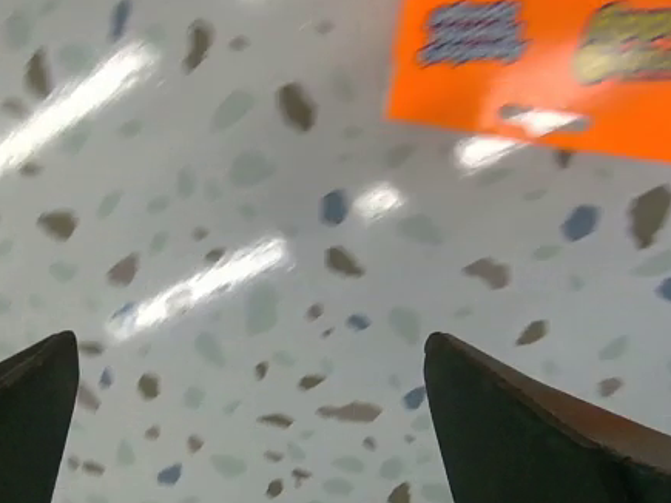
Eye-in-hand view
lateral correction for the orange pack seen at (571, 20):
Right.
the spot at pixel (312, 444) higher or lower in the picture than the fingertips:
Lower.
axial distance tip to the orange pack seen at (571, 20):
3.6 inches.
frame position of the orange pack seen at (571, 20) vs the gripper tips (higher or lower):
Higher.
